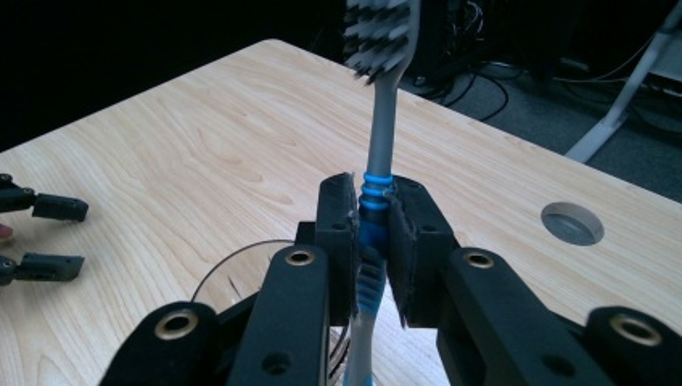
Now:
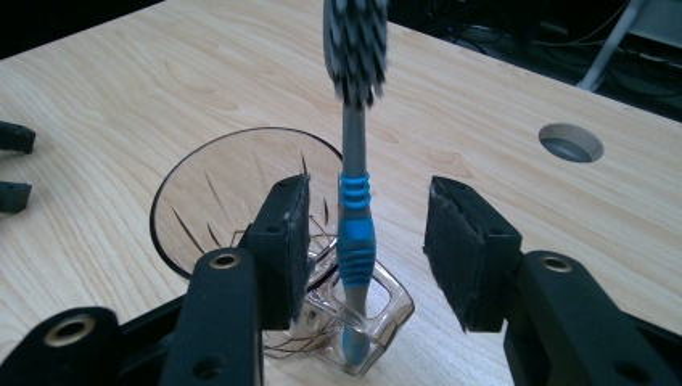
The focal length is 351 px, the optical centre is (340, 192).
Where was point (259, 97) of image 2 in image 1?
[282, 169]
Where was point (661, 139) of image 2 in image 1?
[662, 221]
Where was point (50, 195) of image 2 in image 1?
[98, 264]
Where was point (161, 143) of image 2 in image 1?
[194, 215]
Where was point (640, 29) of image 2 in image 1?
[662, 70]
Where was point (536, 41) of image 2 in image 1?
[556, 77]
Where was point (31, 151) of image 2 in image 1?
[83, 220]
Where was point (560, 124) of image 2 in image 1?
[562, 203]
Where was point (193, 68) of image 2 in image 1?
[224, 137]
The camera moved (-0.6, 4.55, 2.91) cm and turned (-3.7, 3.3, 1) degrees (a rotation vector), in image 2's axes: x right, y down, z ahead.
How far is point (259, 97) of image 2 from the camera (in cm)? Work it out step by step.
Same point in image 1: (282, 169)
Lens distortion: small
With the camera's turn undone = (282, 169) rotated by (3.7, -3.3, -1) degrees = (260, 147)
Shift in y = 147 - 97 = 50 px
Pixels from centre = 147 - 192 = -45 px
Depth = (focal length · move down - pixels from centre · move ahead) / shift = (351 · 4.55 - (-45) · 2.91) / 50 = (1597.05 - (-130.95)) / 50 = 1728 / 50 = 34.6 cm
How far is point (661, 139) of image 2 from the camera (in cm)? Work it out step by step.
Same point in image 1: (662, 221)
Lens distortion: small
With the camera's turn undone = (662, 221) rotated by (3.7, -3.3, -1) degrees = (626, 192)
Shift in y = 192 - 139 = 53 px
Pixels from centre = 192 - 192 = 0 px
Depth = (focal length · move down - pixels from centre · move ahead) / shift = (351 · 4.55 - 0 · 2.91) / 53 = (1597.05 - 0) / 53 = 1597.05 / 53 = 30.1 cm
